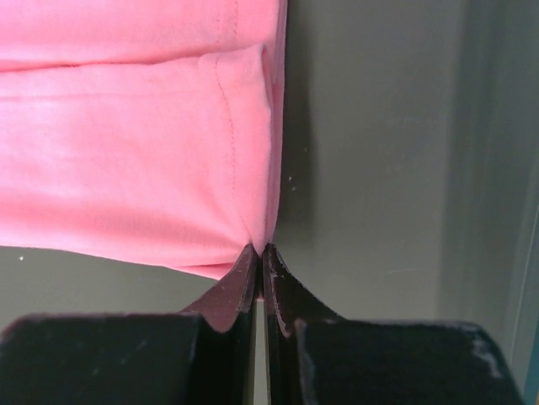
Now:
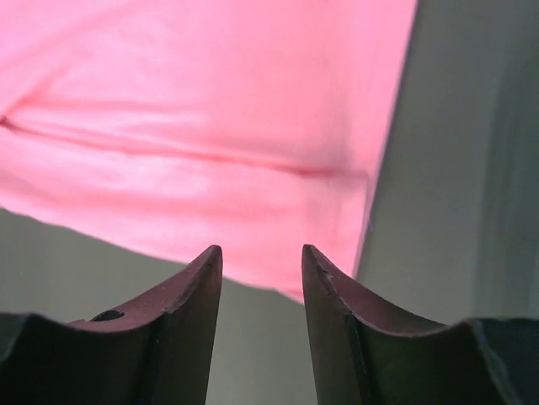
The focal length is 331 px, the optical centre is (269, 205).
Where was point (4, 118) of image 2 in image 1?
out of view
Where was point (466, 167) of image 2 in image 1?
[423, 72]
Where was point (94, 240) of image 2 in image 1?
out of view
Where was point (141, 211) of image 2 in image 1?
out of view
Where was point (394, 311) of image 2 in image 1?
on the gripper
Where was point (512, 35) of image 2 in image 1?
out of view
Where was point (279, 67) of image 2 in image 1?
out of view
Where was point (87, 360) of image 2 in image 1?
on the gripper
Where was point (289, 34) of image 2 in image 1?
out of view
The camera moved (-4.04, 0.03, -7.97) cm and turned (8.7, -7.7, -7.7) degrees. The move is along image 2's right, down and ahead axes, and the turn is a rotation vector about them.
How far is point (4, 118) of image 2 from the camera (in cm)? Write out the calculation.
In image 1: out of view, so can't triangulate
Depth by eye ≈ 30.4 cm
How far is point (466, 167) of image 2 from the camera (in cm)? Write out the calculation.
In image 1: (423, 72)
Lens distortion: small
Corrected for the turn = (423, 72) rotated by (-8.7, 7.7, 7.7) degrees = (487, 145)
Parallax in y = 145 − 167 = -22 px
Pixels from centre = 145 − 205 = -60 px
Depth = (focal length × move down − pixels from centre × move ahead) / parallax = (331 × 0.03 − (-60) × (-7.97)) / (-22) = (9.93 − 478.2) / (-22) = -468.27 / (-22) = 21.3 cm
